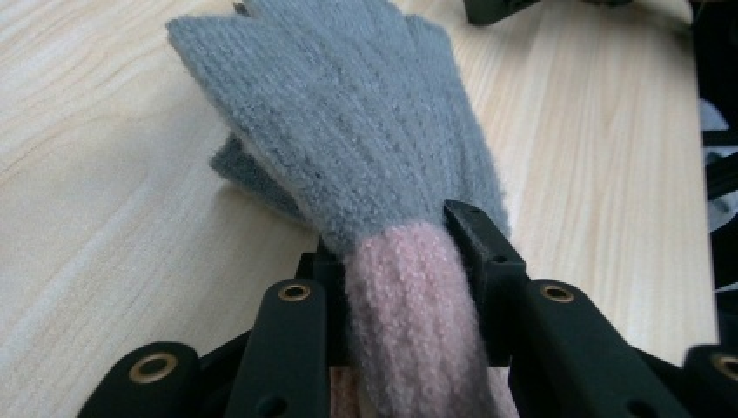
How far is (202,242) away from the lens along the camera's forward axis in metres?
0.114

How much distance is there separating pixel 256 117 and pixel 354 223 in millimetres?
34

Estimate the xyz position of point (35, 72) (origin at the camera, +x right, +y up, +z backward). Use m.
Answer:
(-0.105, 0.043, -0.118)

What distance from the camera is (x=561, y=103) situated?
19.7 cm

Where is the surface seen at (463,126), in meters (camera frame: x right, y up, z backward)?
(0.035, 0.030, -0.139)

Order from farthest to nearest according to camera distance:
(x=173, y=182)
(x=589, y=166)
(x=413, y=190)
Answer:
(x=589, y=166)
(x=173, y=182)
(x=413, y=190)

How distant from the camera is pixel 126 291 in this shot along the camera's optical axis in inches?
4.03

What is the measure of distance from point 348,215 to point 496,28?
17.4 centimetres

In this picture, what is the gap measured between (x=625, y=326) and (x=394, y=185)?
0.128 meters

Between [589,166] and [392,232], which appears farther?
[589,166]

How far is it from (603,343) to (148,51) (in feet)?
0.518

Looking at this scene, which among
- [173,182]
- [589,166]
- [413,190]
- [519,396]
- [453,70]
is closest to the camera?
[519,396]

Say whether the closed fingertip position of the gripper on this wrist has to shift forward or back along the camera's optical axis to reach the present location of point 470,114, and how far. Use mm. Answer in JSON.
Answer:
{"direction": "forward", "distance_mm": 37}

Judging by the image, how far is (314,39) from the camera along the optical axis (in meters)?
0.112

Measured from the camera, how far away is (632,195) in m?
0.186

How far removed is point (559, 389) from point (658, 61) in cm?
28.3

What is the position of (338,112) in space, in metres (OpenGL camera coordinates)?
(-0.008, 0.025, -0.096)

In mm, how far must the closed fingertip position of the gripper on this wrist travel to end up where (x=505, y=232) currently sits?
48

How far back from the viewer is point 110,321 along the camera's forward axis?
0.323ft

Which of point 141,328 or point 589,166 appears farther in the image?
point 589,166

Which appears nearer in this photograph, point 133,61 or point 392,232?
point 392,232

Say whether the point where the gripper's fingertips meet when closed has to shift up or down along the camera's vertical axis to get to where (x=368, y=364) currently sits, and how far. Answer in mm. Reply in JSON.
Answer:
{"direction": "down", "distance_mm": 22}

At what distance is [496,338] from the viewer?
7.9 centimetres

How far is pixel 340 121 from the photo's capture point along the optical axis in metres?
0.095

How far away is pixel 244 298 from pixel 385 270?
5.4cm

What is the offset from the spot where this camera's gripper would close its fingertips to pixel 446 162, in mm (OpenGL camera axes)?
(14, 22, -4)

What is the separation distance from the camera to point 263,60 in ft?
0.313
